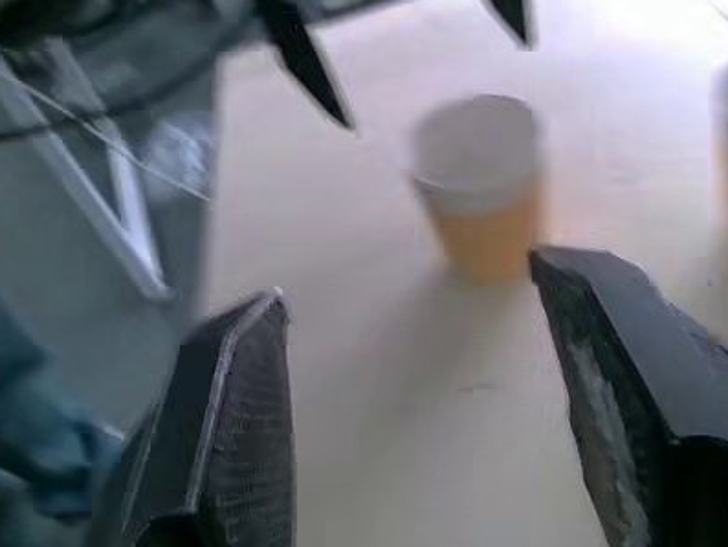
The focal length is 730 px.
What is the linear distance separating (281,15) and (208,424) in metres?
0.266

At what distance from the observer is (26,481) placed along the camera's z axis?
893mm

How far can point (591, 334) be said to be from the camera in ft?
0.248

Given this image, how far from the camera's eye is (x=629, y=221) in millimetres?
409

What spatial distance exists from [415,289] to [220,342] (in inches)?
13.07

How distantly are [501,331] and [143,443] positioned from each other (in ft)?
1.051

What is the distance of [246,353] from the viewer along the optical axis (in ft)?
0.270

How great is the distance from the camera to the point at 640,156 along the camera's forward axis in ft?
1.456

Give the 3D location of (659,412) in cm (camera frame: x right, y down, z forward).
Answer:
(2.6, 1.2, 6.4)

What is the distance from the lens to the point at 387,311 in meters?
0.402

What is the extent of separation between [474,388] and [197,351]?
28.6 cm

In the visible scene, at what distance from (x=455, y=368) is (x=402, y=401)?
0.106ft

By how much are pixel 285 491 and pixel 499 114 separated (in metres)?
0.310

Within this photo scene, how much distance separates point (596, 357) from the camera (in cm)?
7.5

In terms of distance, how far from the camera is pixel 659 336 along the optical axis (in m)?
0.071

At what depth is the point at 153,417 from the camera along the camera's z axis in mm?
71

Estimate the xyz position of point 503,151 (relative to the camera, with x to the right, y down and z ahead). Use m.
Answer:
(0.068, -0.060, 0.354)

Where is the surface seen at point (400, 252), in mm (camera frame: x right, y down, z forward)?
(22, -13, 433)
